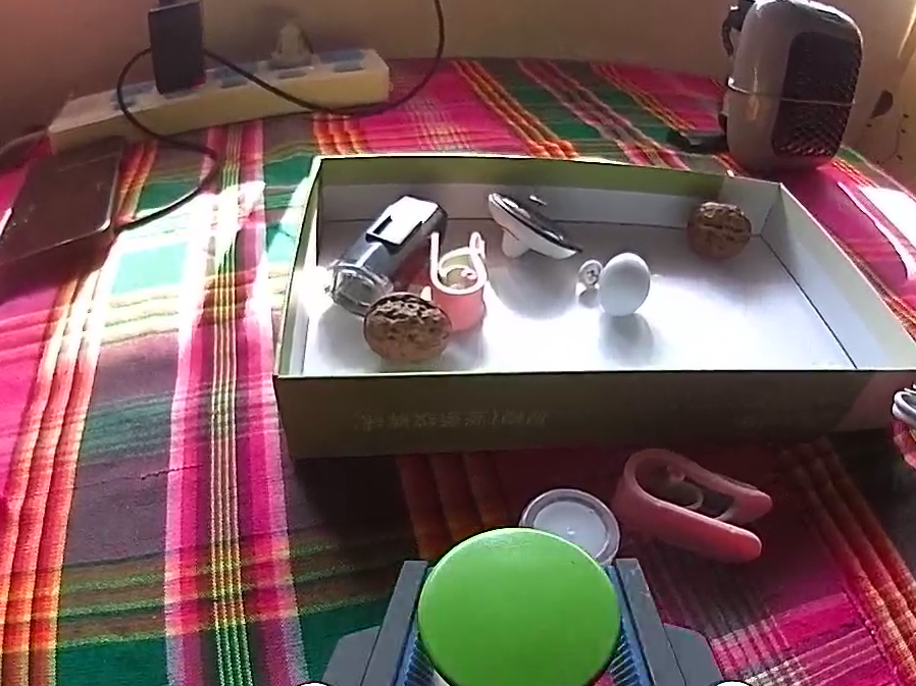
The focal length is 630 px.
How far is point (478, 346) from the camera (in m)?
0.237
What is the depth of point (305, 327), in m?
0.222
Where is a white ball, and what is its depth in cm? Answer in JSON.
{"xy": [622, 282], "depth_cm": 24.6}
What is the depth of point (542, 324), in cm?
25.0
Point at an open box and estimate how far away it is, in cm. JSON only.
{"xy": [580, 409], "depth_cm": 19.3}
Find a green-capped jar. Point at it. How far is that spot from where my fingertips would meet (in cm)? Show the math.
Where the fingertips would meet: at (516, 582), depth ≈ 13.1 cm
Green-capped jar: at (516, 622), depth ≈ 9.8 cm
Forward = object depth - fingertip depth = 9.8 - 13.1 = -3.3 cm
Right of the fingertips ≈ 0.0 cm
Down from the fingertips ≈ -0.2 cm
Distance = √(forward² + right² + down²) = √((-3.3)² + 0.0² + (-0.2)²) = 3.3 cm
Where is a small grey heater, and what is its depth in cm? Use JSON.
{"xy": [795, 73], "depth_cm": 34.9}
